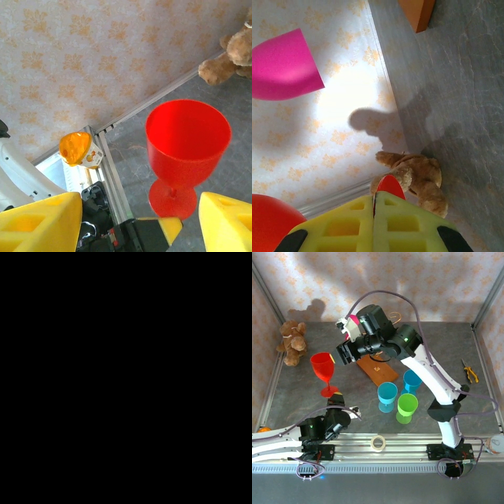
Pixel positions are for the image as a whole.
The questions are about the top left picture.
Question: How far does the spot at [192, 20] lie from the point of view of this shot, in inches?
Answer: 22

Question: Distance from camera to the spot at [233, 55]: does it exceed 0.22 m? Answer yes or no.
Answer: Yes

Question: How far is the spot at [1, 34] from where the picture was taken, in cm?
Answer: 45

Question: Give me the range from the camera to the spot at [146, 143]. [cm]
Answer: 58

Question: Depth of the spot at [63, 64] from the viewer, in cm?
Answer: 54

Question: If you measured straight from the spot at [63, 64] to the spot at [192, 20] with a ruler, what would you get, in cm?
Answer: 38

